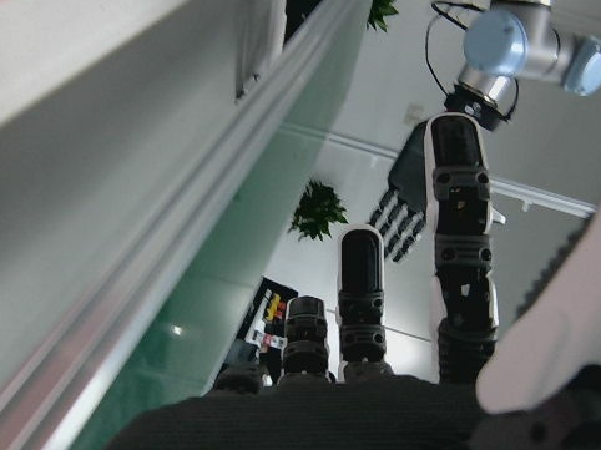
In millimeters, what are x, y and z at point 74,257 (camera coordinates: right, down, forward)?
(-259, 37, 671)

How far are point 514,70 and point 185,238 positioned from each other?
533mm

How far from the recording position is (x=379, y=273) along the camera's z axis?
23.0 cm

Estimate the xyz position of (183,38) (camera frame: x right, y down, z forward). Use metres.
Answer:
(-0.158, -0.254, 0.798)

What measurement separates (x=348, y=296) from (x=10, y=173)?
40.1cm

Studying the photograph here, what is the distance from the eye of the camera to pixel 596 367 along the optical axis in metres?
0.076

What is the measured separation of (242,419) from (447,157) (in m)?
0.130

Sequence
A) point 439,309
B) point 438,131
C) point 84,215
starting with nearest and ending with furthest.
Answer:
point 439,309 < point 438,131 < point 84,215

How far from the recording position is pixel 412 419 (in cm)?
9.1

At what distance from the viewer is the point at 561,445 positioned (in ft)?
0.228

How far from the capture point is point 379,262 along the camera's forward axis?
0.765 ft

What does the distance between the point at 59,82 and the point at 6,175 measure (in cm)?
10.1

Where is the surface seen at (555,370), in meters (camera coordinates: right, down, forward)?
(0.035, 0.020, 0.078)

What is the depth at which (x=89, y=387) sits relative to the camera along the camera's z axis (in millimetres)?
322

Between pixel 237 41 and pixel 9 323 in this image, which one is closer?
pixel 9 323

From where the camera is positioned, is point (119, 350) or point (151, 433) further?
point (119, 350)

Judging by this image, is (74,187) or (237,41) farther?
(237,41)

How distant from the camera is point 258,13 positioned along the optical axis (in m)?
1.114

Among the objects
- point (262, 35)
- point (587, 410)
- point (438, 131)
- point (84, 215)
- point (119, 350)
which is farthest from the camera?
point (262, 35)

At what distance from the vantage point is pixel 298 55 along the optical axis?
698 millimetres

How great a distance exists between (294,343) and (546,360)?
138mm

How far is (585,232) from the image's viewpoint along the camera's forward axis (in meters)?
0.083

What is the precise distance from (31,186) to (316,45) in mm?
378
